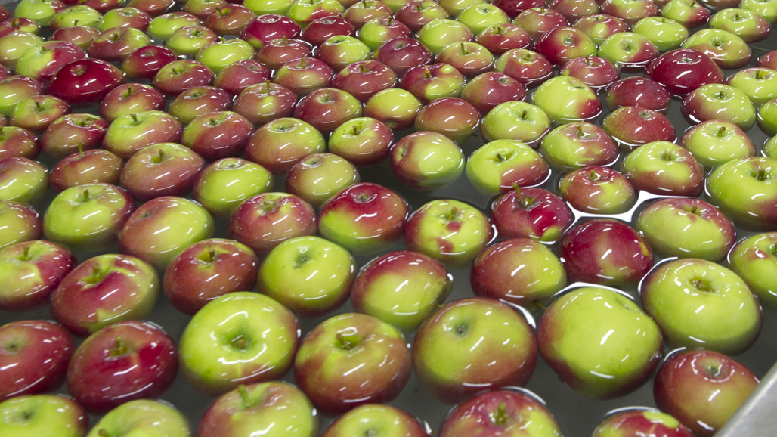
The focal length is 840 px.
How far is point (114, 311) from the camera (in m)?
0.539
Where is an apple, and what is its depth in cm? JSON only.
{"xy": [12, 364], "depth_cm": 50.7}
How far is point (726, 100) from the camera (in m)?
0.680
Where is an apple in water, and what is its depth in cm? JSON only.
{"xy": [598, 342], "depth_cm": 51.1}
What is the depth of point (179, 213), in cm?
59.2
